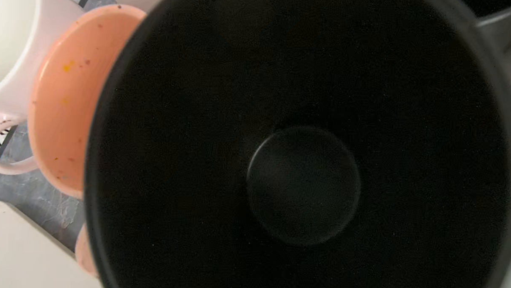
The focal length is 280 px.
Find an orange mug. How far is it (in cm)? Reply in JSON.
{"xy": [81, 58], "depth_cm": 15.7}
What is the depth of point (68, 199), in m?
0.255
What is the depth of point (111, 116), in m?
0.067
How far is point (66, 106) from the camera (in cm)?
16.1
